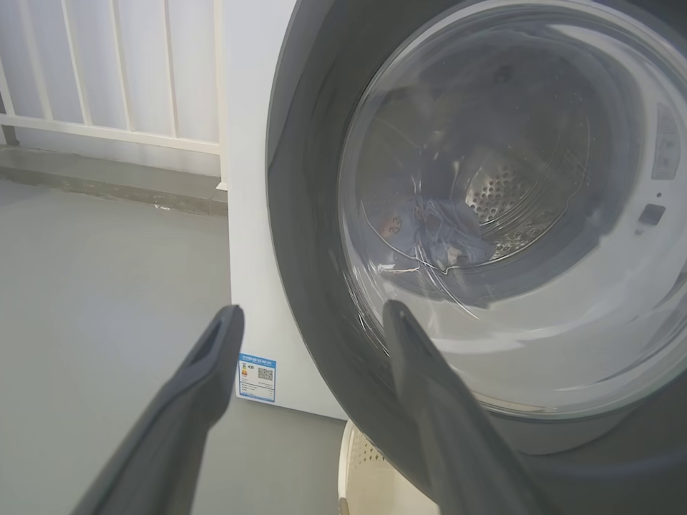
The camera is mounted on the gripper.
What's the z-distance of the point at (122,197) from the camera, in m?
1.243 m, roughly.

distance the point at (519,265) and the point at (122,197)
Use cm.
Estimated: 132.1 cm.

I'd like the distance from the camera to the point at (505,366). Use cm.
I'd estimate 50.6 cm.

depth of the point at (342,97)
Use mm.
342 mm or so.

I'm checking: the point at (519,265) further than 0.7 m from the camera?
no

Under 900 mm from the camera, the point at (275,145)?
yes

